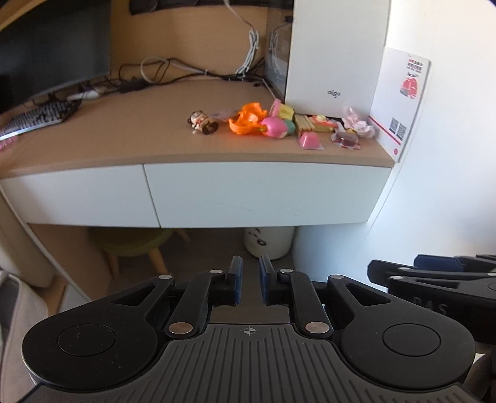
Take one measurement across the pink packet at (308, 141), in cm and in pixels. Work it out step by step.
Actual size ≈ 3.9 cm
Edge pixels: (298, 141), (320, 141)
Size in the image = 320 - 298 = 22 px
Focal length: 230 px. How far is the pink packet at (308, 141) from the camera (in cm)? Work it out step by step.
Depth = focal length · actual size / size in the image = 230 · 3.9 / 22 = 40.8 cm
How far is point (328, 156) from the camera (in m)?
0.382
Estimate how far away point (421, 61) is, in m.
0.254
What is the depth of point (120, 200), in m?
0.411
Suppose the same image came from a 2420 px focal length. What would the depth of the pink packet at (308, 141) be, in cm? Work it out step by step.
Depth = focal length · actual size / size in the image = 2420 · 3.9 / 22 = 429.0 cm
